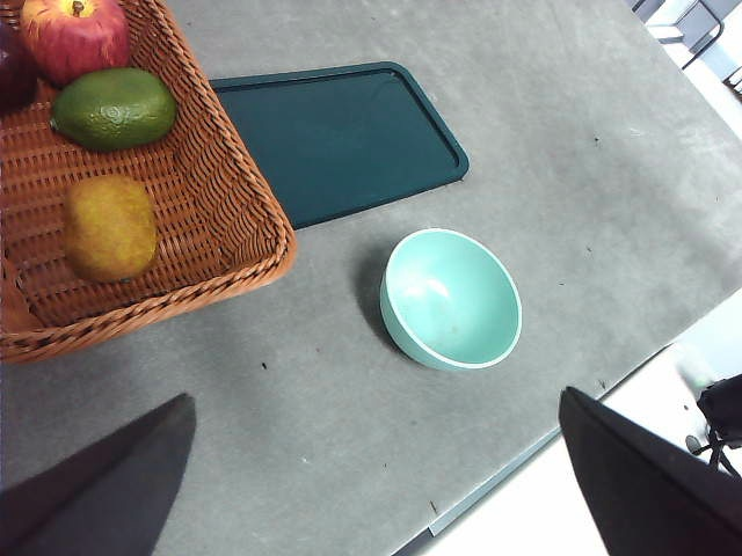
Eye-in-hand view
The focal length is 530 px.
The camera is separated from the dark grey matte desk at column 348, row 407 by 15.3 inches.
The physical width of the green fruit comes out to 2.2 inches.
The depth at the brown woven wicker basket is 15.4 inches.
